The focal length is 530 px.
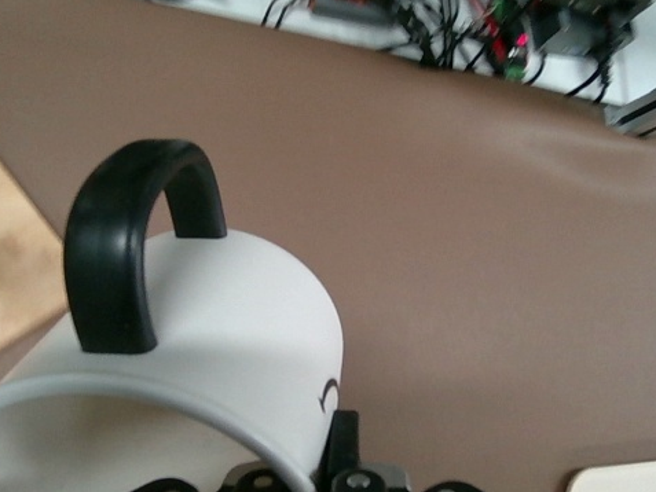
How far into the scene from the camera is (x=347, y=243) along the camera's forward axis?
52.8 cm

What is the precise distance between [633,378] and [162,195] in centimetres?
55.5

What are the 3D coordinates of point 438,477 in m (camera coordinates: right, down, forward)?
(0.106, 0.224, 0.503)

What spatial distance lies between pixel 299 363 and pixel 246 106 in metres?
0.431

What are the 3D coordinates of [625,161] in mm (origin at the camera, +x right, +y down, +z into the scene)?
(385, -110, 669)

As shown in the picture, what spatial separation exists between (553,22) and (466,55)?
11.6 cm

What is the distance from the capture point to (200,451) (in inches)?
7.00

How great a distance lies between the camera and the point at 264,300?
143 millimetres

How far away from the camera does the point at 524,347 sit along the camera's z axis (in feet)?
1.850

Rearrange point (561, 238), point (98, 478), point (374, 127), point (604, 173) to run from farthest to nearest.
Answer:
point (604, 173) → point (561, 238) → point (374, 127) → point (98, 478)

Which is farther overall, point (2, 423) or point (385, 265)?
point (385, 265)

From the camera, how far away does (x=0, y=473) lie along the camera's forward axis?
0.431 feet

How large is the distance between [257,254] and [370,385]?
1.226 ft

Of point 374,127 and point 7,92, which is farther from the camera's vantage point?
point 374,127

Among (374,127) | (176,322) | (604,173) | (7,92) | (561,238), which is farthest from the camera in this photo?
(604,173)

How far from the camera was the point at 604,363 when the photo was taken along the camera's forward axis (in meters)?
0.591

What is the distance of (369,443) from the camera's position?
49.1 cm

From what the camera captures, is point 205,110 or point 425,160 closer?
point 205,110

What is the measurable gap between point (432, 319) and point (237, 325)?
1.418 feet

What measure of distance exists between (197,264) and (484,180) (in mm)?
504

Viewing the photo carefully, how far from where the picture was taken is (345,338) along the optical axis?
1.657 feet

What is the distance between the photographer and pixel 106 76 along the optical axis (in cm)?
49.2

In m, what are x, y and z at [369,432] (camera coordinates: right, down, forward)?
(0.039, 0.175, 0.493)
